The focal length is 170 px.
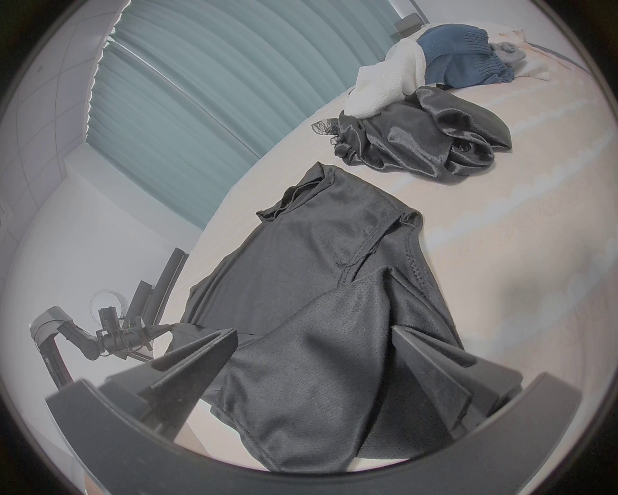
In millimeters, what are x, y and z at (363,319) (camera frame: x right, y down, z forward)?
(32, 42, 92)

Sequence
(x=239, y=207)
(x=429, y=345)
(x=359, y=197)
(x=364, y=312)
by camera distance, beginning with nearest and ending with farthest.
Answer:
(x=429, y=345) → (x=364, y=312) → (x=359, y=197) → (x=239, y=207)

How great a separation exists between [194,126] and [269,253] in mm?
1836

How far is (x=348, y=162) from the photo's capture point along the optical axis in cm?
23.2

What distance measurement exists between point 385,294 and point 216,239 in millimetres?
664

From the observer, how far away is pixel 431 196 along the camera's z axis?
12.1cm

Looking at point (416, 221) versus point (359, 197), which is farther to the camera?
point (359, 197)

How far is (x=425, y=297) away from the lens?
87 millimetres

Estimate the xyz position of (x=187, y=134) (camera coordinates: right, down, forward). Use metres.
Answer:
(-1.216, -1.132, 1.236)

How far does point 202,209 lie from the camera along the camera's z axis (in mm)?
2048

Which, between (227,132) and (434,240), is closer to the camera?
(434,240)

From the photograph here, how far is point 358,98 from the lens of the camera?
0.630ft

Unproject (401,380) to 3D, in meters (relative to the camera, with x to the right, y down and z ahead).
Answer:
(0.050, 0.071, 0.068)

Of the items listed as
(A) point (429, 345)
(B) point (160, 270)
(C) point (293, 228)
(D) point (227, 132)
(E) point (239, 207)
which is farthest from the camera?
(B) point (160, 270)

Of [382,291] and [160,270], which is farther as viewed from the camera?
[160,270]

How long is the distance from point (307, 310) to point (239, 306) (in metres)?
0.141

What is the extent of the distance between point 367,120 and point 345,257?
0.206m

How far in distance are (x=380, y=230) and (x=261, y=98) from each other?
1610 mm

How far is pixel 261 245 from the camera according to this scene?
26.6 cm

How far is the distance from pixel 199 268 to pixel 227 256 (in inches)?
13.53

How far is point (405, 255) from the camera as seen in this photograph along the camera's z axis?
107 mm

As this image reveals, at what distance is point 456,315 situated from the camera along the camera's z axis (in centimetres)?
7.3

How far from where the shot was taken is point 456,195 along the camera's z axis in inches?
4.15
